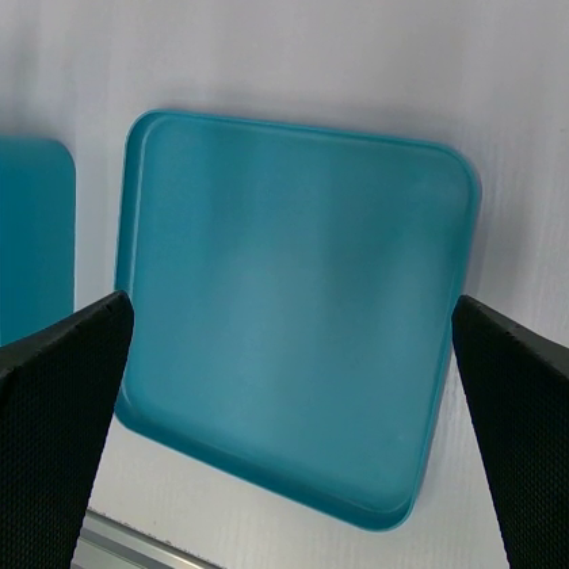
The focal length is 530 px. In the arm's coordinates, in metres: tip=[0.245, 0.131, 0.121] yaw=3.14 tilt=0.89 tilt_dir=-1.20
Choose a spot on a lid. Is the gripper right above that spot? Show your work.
Lid: pixel (293, 256)
Going straight down, the gripper lands at: (390, 269)
Offset right in the picture ≈ -0.049 m
Offset up in the picture ≈ 0.004 m
Picture right, in the arm's axes = (cos(yaw), sin(yaw)) = (cos(3.14), sin(3.14)) = (-1.000, 0.002)
Picture up, in the arm's axes = (-sin(yaw), cos(yaw)) = (-0.002, -1.000)
Move = offset right × picture right + offset up × picture up = -0.049 × (-1.000, 0.002) + 0.004 × (-0.002, -1.000) = (0.049, -0.004) m
Goal = tip + move = (0.245, 0.131) + (0.049, -0.004) = (0.294, 0.127) m
Distance to move = √(0.049² + (-0.004)²) = 0.049 m
Lined up (within 0.02 m)? 0.049 ≥ 0.02, so no
